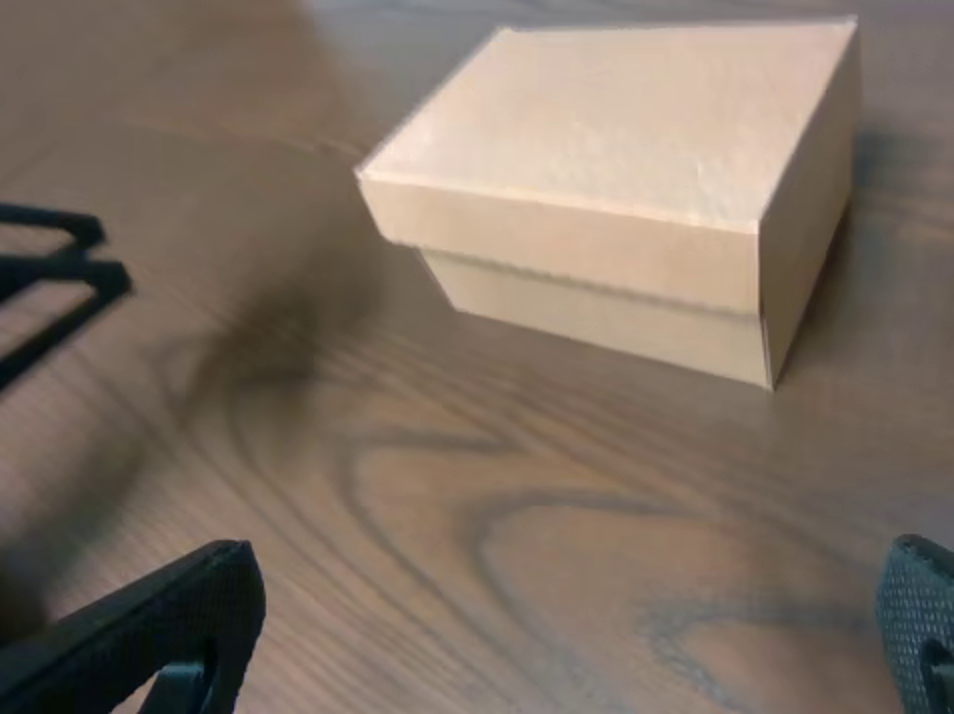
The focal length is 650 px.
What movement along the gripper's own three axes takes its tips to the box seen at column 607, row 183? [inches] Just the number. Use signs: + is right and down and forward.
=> [0.6, -1.0, 7.2]
